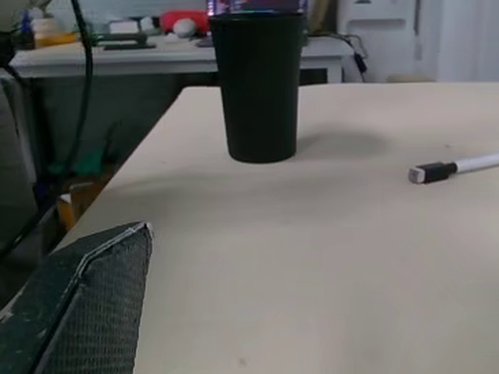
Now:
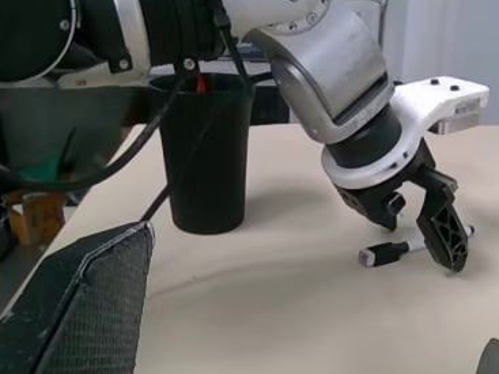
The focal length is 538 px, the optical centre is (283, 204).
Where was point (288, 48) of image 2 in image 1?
moved
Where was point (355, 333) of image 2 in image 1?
[411, 232]
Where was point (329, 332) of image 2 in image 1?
[386, 231]
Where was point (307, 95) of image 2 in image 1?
moved
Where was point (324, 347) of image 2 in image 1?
[382, 241]
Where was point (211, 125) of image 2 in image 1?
[265, 52]
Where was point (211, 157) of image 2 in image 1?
[265, 84]
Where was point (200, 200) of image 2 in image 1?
[254, 129]
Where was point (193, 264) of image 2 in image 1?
[250, 185]
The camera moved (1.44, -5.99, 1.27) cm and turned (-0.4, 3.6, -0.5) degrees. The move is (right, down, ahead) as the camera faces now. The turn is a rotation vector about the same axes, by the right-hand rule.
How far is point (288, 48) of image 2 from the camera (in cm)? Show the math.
Same point in image 1: it moved, so can't triangulate
Estimated depth ~ 30.2 cm
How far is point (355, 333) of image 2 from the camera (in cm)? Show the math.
Same point in image 1: (411, 232)
Lens distortion: small
Without the rotation = (411, 232) rotated by (0.4, -3.6, 0.5) degrees = (375, 229)
Parallax in y = 229 - 333 = -104 px
Pixels from centre = 229 - 204 = 25 px
Depth = (focal length * move down - pixels from centre * move ahead) / parallax = (538 * (-5.99) - 25 * 1.27) / (-104) = (-3222.62 - 31.75) / (-104) = -3254.37 / (-104) = 31.3 cm
